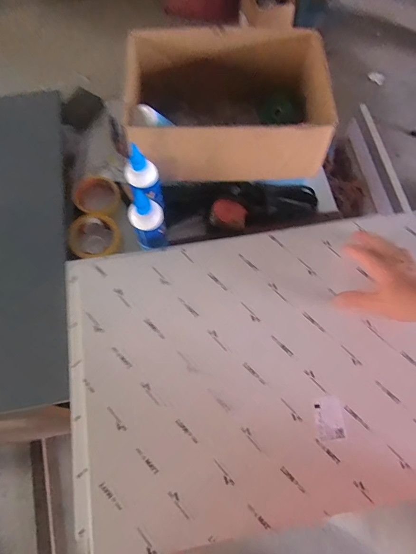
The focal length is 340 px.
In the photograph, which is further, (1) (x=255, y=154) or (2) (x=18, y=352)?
(2) (x=18, y=352)

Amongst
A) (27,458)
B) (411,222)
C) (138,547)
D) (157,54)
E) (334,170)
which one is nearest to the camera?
(138,547)

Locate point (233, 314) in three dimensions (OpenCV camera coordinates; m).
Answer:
(0.040, 0.059, 0.536)

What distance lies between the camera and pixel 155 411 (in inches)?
19.08

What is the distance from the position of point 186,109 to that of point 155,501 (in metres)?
0.770

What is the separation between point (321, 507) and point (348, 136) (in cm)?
97.9

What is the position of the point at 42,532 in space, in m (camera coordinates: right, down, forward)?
(-0.562, 0.870, 1.147)

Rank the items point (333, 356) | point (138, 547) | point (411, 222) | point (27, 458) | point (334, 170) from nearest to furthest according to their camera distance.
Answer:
point (138, 547), point (333, 356), point (411, 222), point (334, 170), point (27, 458)

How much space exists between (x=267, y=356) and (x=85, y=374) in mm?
274

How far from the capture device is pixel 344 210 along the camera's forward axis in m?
0.997

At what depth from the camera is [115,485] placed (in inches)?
17.79

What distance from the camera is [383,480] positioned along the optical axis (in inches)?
18.14

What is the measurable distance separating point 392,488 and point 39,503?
3.977 feet

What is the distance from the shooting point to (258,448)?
47.1 cm

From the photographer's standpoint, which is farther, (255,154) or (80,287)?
(255,154)

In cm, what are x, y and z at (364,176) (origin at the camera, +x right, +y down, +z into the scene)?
(47.0, -30.2, 101.2)

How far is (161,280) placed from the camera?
1.818ft

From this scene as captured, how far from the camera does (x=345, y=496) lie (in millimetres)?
454

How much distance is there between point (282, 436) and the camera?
477 millimetres

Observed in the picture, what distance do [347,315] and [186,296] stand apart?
25.9cm

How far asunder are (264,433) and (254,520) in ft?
0.344

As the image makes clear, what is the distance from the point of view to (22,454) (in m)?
1.236

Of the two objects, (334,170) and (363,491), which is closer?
(363,491)
